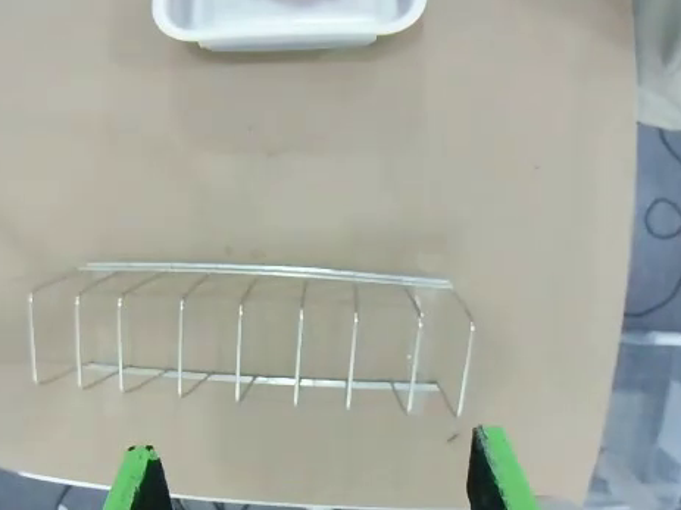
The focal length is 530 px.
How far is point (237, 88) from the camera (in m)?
0.392
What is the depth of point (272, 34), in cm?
33.7
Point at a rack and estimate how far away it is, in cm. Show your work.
Location: (305, 329)
Opposite edges: (246, 398), (255, 264)
Apparent size = sqrt((255 - 246)^2 + (398 - 264)^2) = 134 px
Physical size: about 10.9 cm
Depth = focal length * physical size / apparent size = 530 * 10.9 / 134 = 43.1 cm
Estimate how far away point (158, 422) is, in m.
0.445
